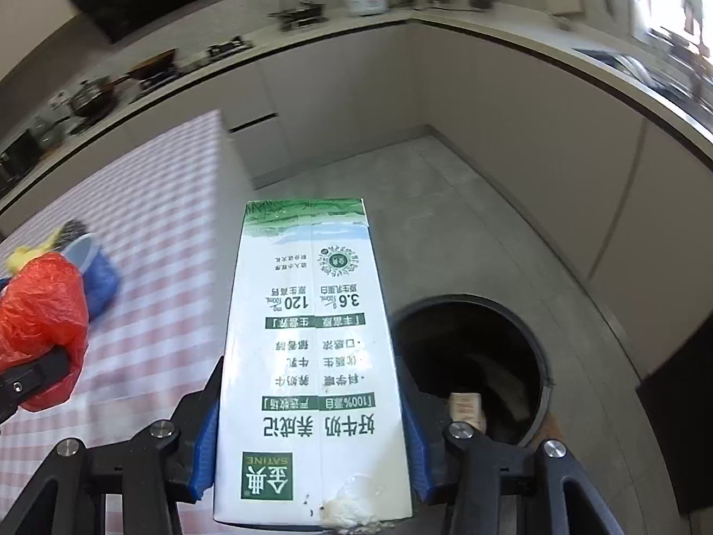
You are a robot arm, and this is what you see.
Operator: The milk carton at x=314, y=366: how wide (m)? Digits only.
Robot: 0.049
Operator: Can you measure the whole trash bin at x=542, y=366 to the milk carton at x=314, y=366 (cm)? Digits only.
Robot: 37.1
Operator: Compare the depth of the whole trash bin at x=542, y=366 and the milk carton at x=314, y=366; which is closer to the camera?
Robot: milk carton
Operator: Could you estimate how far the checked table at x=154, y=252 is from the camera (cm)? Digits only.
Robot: 31.8
